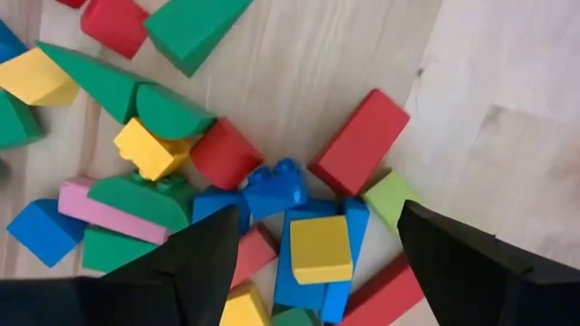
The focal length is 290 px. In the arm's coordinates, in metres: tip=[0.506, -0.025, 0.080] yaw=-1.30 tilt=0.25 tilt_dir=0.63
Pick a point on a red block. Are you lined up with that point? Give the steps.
Red block: at (345, 163)
Going straight down, the gripper lands at: (318, 180)
Error right in the picture ≈ 0.015 m
Error up in the picture ≈ 0.012 m
Picture right, in the arm's axes = (cos(yaw), sin(yaw)) = (cos(-1.30), sin(-1.30)) = (0.267, -0.964)
Picture up, in the arm's axes = (-sin(yaw), cos(yaw)) = (0.964, 0.267)
Move = error right × picture right + error up × picture up = 0.015 × (0.267, -0.964) + 0.012 × (0.964, 0.267) = (0.016, -0.011) m
Goal = tip + move = (0.506, -0.025) + (0.016, -0.011) = (0.522, -0.036) m
Length of the move = √(0.016² + (-0.011)²) = 0.019 m
Lined up (within 0.02 m)? 0.019 < 0.02, so yes
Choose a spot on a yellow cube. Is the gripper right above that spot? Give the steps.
Yellow cube: at (319, 234)
Going straight down, the gripper lands at: (318, 180)
Error right in the picture ≈ 0.001 m
Error up in the picture ≈ -0.024 m
Picture right, in the arm's axes = (cos(yaw), sin(yaw)) = (cos(-1.30), sin(-1.30)) = (0.267, -0.964)
Picture up, in the arm's axes = (-sin(yaw), cos(yaw)) = (0.964, 0.267)
Move = error right × picture right + error up × picture up = 0.001 × (0.267, -0.964) + (-0.024) × (0.964, 0.267) = (-0.023, -0.007) m
Goal = tip + move = (0.506, -0.025) + (-0.023, -0.007) = (0.483, -0.032) m
Length of the move = √((-0.023)² + (-0.007)²) = 0.024 m
Lined up (within 0.02 m)? 0.024 ≥ 0.02, so no
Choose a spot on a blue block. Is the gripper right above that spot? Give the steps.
Blue block: at (49, 232)
Going straight down, the gripper lands at: (318, 180)
Error right in the picture ≈ -0.169 m
Error up in the picture ≈ -0.035 m
Picture right, in the arm's axes = (cos(yaw), sin(yaw)) = (cos(-1.30), sin(-1.30)) = (0.267, -0.964)
Picture up, in the arm's axes = (-sin(yaw), cos(yaw)) = (0.964, 0.267)
Move = error right × picture right + error up × picture up = -0.169 × (0.267, -0.964) + (-0.035) × (0.964, 0.267) = (-0.079, 0.154) m
Goal = tip + move = (0.506, -0.025) + (-0.079, 0.154) = (0.427, 0.129) m
Length of the move = √((-0.079)² + 0.154²) = 0.173 m
Lined up (within 0.02 m)? 0.173 ≥ 0.02, so no
